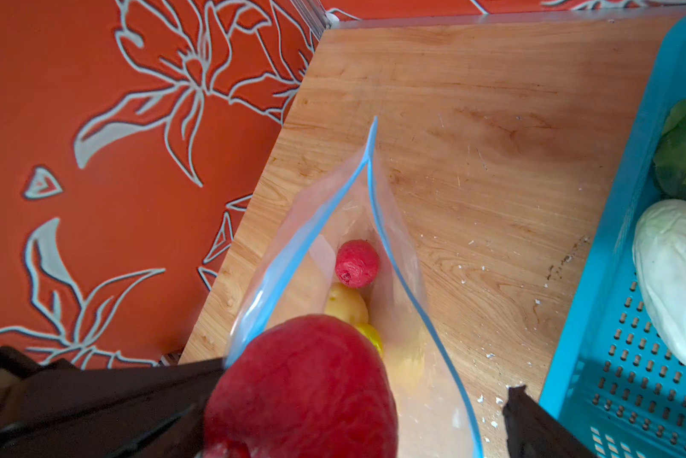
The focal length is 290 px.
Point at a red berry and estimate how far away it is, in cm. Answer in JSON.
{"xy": [356, 262], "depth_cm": 36.8}
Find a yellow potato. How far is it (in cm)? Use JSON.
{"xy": [345, 305], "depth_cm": 36.8}
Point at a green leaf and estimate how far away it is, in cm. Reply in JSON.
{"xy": [684, 107], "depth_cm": 26.5}
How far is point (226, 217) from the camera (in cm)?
61.1
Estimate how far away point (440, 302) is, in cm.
36.1
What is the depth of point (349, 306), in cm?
36.8
